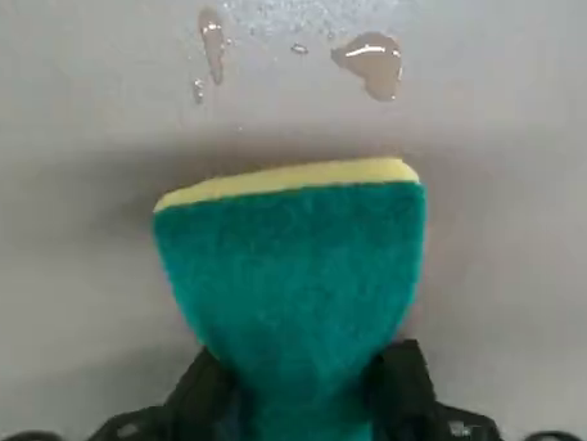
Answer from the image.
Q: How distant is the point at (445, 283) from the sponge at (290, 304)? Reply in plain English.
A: The vector from the sponge at (290, 304) to the point at (445, 283) has a length of 62 millimetres.
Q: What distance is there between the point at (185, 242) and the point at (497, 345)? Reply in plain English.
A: The 3D distance between the point at (185, 242) and the point at (497, 345) comes to 112 millimetres.
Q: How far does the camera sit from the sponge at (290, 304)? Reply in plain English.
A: The image puts the sponge at (290, 304) at a depth of 126 millimetres.
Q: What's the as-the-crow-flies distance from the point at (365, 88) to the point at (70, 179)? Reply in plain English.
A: The straight-line distance between the point at (365, 88) and the point at (70, 179) is 93 millimetres.
